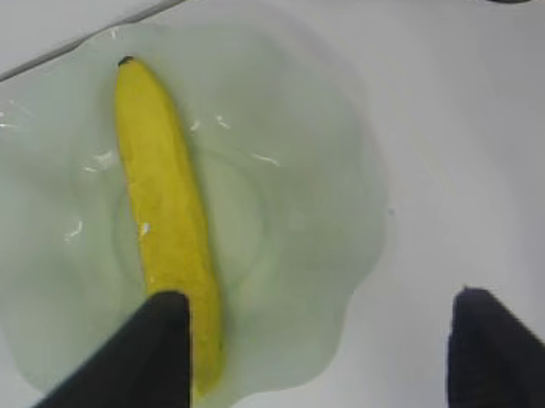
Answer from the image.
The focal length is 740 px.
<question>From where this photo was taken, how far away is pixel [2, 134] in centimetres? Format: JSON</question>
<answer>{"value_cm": 40.7}</answer>
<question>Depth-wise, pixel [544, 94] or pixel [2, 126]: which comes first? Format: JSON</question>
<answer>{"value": "pixel [2, 126]"}</answer>
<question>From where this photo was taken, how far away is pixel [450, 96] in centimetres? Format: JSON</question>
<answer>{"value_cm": 46.9}</answer>
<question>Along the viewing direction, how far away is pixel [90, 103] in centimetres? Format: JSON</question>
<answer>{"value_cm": 42.5}</answer>
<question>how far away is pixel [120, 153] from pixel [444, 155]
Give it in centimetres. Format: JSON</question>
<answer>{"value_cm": 19.6}</answer>
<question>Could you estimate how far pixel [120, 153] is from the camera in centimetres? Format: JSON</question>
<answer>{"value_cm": 42.0}</answer>
